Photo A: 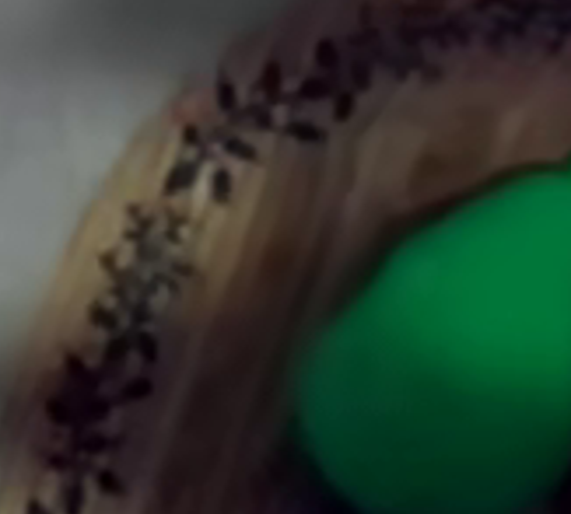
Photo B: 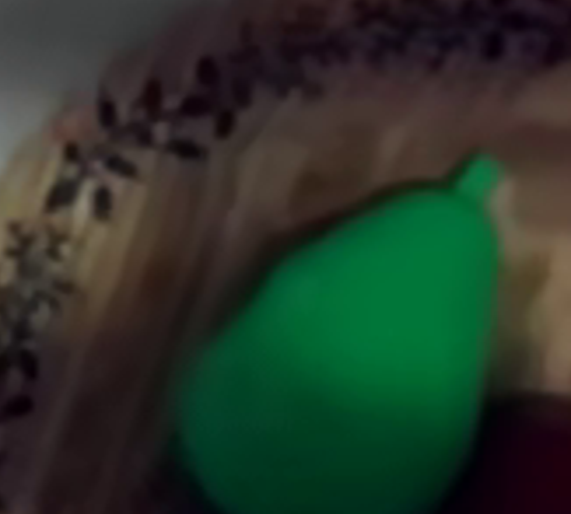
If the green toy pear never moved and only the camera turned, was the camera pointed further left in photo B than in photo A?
no

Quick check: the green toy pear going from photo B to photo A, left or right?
right

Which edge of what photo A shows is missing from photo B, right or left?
left

